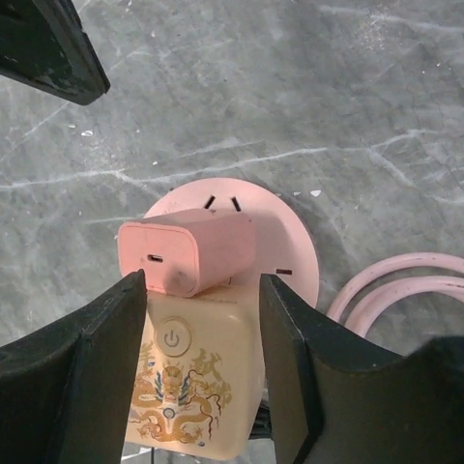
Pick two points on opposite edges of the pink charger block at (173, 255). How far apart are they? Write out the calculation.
Physical size ≈ 5.9 cm
Edges: (119, 267), (255, 239)
Apparent size = √((255 - 119)² + (267 - 239)²) = 139 px
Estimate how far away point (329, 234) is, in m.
0.23
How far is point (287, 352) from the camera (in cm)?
8.3
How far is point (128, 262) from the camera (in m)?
0.17
